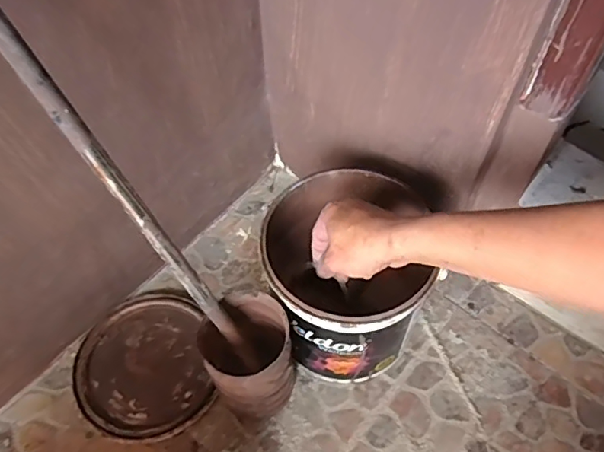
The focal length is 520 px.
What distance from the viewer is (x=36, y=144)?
0.475 meters

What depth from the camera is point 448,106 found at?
505mm

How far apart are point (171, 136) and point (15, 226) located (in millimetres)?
189

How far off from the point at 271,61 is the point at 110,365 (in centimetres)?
42.0

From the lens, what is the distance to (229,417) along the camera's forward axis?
599mm

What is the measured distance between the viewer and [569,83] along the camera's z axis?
45.1cm

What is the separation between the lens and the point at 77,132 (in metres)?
0.369

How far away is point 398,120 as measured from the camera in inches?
22.21

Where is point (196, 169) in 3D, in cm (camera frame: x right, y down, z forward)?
(-13.5, -7.2, 67.0)

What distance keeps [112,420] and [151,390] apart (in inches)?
2.02

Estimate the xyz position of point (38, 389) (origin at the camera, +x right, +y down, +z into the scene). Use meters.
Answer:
(-0.317, 0.197, 0.630)

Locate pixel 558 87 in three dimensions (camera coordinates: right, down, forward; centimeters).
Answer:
(22.8, -12.3, 46.0)

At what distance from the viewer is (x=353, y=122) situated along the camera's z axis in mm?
615

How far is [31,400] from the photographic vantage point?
2.038ft

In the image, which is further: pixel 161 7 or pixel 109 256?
pixel 109 256

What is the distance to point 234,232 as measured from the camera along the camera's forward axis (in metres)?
0.747

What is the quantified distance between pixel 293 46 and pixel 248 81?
0.078m

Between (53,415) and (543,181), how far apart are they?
24.74 inches

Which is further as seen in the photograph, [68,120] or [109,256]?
[109,256]

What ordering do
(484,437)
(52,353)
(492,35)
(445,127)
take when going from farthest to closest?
1. (52,353)
2. (484,437)
3. (445,127)
4. (492,35)

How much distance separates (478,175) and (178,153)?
344 millimetres

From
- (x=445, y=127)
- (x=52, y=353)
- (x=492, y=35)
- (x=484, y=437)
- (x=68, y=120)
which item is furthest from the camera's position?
(x=52, y=353)

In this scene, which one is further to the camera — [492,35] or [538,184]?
[538,184]
